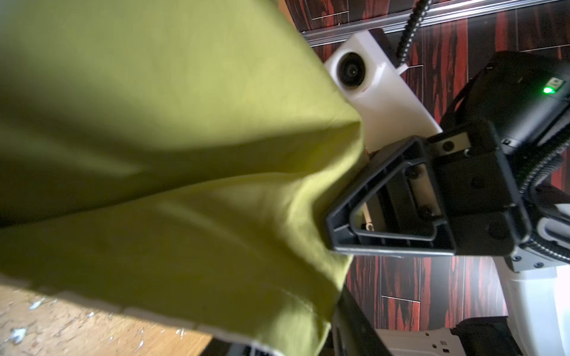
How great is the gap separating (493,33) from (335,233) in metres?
0.823

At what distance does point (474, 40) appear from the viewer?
569 mm

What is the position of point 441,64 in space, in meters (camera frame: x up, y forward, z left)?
(0.325, 0.592, -0.437)

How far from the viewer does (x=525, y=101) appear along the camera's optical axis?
0.132m

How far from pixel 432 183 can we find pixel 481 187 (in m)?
0.022

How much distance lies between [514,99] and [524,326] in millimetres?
246

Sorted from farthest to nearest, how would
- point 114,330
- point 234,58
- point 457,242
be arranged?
point 114,330 → point 457,242 → point 234,58

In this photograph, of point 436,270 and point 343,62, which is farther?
point 436,270

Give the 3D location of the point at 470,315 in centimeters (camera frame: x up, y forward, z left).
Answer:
(-36.8, 58.4, -51.7)

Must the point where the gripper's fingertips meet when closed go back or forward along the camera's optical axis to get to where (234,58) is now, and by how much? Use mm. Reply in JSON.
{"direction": "back", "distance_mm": 34}

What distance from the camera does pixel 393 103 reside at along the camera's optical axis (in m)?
0.127

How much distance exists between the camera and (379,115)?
0.132 m

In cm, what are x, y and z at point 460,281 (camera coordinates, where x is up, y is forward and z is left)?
(-27.5, 58.7, -49.1)

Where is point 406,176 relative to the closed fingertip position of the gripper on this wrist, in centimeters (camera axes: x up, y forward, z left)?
(5.3, 2.3, -6.6)

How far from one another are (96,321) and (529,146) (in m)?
0.322

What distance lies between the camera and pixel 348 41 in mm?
120

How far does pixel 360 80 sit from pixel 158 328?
260mm

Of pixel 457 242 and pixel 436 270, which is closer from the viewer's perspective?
pixel 457 242

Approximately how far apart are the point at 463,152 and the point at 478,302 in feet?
2.378

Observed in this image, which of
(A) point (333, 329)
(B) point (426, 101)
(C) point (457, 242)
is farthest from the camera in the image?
(B) point (426, 101)

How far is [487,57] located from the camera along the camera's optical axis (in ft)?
1.839

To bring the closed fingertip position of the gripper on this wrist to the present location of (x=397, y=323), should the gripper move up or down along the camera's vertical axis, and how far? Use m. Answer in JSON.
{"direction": "down", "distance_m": 0.377}

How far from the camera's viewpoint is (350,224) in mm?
85

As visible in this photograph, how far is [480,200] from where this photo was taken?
4.13 inches

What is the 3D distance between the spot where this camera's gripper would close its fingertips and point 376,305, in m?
0.713

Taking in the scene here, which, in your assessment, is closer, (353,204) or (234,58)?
(234,58)

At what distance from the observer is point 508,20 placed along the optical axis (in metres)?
0.546
